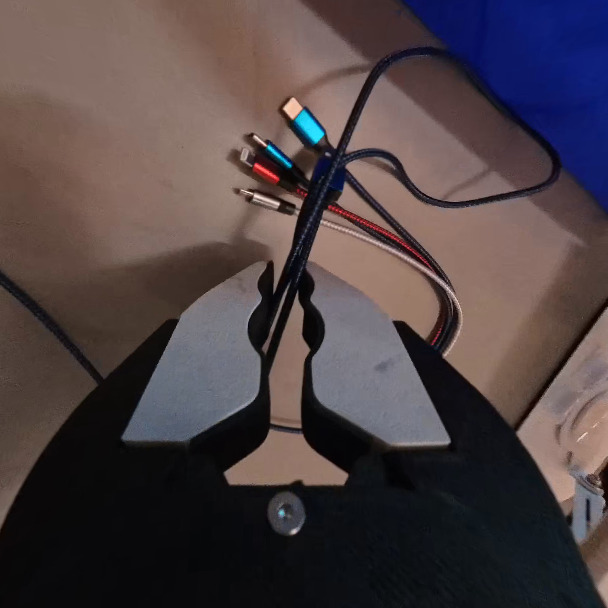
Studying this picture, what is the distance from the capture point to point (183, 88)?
0.127m

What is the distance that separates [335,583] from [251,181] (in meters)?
0.146

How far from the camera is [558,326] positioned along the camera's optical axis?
0.898 ft

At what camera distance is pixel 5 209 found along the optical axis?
0.404 ft

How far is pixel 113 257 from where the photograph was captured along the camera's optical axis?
144 millimetres

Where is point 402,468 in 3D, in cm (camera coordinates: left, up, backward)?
(-1.8, -3.0, -6.3)

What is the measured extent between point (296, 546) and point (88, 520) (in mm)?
34

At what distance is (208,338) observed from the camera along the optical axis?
8.7cm

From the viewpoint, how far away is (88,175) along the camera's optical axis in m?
0.128

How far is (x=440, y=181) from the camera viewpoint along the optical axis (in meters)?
0.185

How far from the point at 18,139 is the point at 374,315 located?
0.487 feet

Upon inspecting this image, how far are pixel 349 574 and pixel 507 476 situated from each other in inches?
1.37

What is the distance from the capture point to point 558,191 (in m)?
0.216

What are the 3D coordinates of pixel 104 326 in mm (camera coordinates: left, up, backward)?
(99, -10, -156)

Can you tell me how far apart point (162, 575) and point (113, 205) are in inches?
5.41

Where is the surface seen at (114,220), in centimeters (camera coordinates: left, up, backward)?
(8.5, 3.8, -13.8)

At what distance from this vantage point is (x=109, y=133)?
12.5 cm

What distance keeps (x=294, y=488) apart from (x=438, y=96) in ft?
0.620
